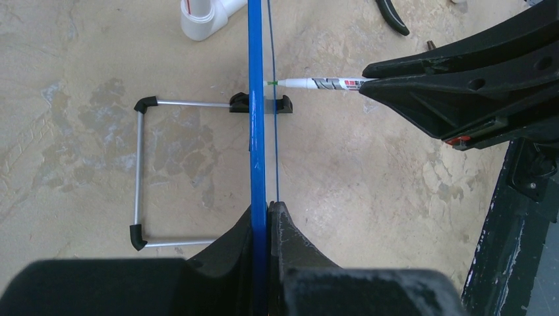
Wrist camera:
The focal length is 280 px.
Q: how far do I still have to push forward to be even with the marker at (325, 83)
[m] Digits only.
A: 0.130
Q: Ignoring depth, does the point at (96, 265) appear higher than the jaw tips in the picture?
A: No
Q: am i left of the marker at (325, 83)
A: Yes
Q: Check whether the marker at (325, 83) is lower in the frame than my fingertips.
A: No
